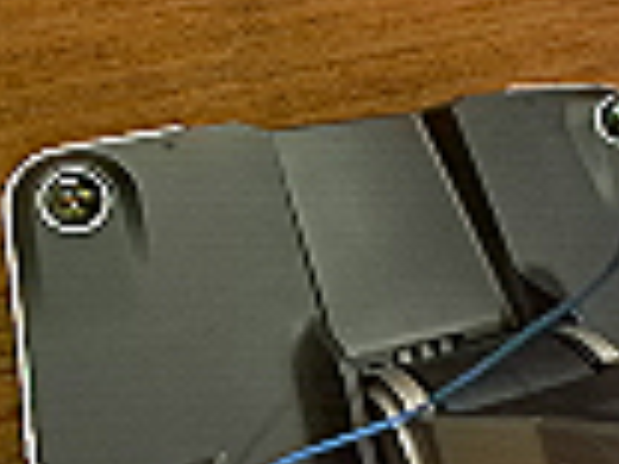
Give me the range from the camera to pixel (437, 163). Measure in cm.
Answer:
Roughly 56.4 centimetres.
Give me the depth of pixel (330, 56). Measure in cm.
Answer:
87.2 centimetres or so.
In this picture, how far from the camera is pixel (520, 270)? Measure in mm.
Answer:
Maybe 509 millimetres.
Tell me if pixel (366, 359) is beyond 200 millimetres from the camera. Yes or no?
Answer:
yes
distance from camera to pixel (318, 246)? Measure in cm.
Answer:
Looks like 49.9 centimetres.
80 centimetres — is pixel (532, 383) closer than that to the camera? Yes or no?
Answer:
yes
